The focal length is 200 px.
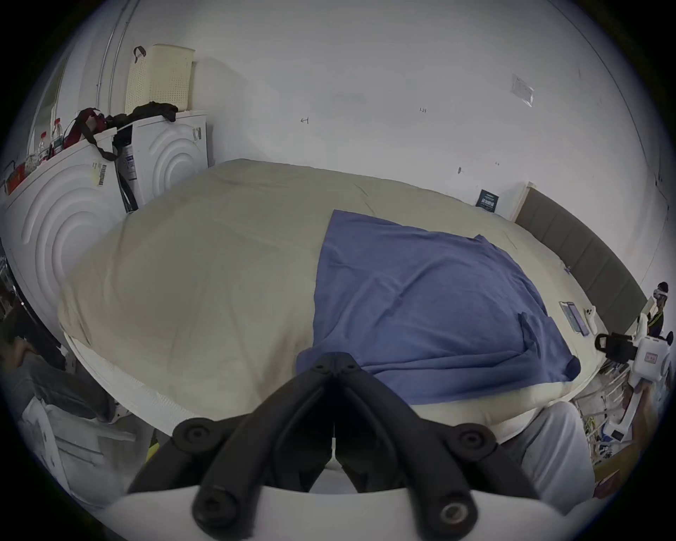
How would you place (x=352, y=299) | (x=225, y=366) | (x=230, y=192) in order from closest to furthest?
(x=225, y=366) → (x=352, y=299) → (x=230, y=192)

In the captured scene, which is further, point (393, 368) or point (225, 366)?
point (393, 368)

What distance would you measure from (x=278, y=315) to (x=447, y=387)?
256 millimetres

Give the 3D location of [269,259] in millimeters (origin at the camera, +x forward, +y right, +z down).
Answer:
(356, -128, -22)

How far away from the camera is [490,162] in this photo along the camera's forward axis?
3.004 feet

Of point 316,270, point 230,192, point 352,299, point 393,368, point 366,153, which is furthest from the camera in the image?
point 366,153

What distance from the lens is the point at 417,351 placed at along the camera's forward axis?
254mm

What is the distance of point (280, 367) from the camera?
0.218 m

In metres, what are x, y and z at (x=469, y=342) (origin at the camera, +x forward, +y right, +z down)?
(0.267, 0.213, 0.115)

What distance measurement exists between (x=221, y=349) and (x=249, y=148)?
4.021 ft

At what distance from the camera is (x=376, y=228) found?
48.3 cm

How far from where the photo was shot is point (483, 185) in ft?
3.353

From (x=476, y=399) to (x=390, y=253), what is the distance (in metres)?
0.321

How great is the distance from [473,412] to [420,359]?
0.393 ft

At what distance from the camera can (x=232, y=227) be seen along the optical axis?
1.368ft

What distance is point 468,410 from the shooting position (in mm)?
193

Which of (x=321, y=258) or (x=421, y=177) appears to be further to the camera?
(x=421, y=177)

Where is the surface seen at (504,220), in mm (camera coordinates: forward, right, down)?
(976, 1077, -329)

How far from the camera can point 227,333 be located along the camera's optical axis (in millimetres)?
236

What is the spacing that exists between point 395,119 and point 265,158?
79.3 centimetres

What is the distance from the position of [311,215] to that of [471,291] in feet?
1.398

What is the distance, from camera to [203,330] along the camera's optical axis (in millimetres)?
230
